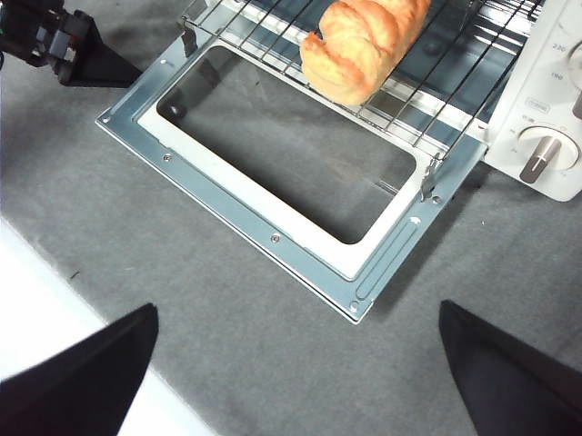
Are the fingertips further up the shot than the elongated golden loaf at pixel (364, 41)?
no
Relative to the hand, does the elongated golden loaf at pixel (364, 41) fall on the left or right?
right
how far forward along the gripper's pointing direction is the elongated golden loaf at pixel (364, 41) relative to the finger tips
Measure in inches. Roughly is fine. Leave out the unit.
7
